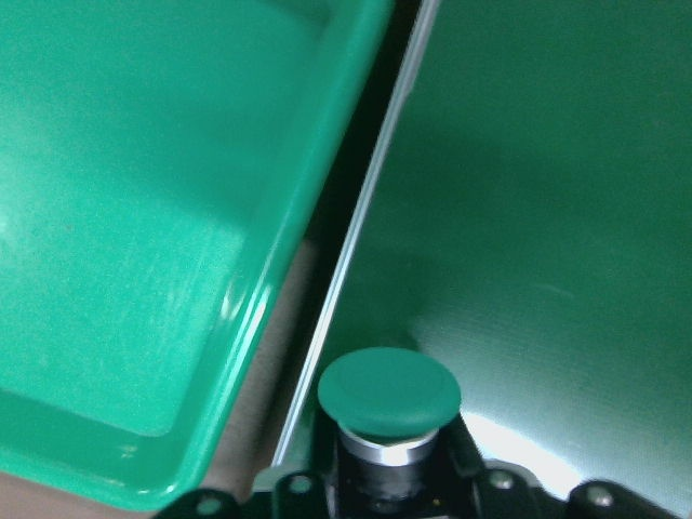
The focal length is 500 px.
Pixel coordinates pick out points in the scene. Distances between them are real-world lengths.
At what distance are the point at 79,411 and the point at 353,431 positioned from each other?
0.514 ft

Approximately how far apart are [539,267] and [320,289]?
0.326 feet

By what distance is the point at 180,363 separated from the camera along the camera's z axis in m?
0.23

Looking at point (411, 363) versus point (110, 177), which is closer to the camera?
point (411, 363)

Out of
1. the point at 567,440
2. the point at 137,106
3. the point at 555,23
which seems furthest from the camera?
the point at 137,106

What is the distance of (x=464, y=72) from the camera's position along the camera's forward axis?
14.9 centimetres

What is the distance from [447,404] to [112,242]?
0.507 feet

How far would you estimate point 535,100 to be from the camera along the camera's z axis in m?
0.15

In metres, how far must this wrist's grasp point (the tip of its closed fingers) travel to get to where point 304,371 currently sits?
0.04

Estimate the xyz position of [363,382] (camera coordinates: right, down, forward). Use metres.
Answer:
(0.005, 0.036, 0.148)

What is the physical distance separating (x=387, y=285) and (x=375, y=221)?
2.1cm

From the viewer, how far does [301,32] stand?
0.659 feet

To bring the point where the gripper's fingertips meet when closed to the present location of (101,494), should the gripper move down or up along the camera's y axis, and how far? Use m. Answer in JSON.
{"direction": "down", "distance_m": 0.042}

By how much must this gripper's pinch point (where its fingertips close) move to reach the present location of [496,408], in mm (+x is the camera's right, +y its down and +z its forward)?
(39, -7, 12)

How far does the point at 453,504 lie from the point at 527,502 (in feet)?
0.09

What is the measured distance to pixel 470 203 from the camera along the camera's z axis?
15.7 cm

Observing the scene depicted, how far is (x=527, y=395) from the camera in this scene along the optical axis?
0.17m

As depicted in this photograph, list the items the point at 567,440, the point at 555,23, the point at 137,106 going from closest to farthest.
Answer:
the point at 555,23
the point at 567,440
the point at 137,106

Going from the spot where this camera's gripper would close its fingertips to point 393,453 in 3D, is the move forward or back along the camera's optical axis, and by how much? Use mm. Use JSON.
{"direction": "back", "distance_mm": 29}

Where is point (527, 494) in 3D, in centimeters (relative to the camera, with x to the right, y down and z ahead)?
(3.9, 5.1, 10.8)

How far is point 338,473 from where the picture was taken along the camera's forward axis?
0.14m

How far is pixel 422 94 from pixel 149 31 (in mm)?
117

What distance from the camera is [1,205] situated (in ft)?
0.68

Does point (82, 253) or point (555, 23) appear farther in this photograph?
point (82, 253)

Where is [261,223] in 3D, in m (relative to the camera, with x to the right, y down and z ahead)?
(-0.036, -0.015, 0.208)

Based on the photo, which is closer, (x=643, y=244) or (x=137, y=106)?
(x=643, y=244)

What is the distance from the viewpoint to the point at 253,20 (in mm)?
198
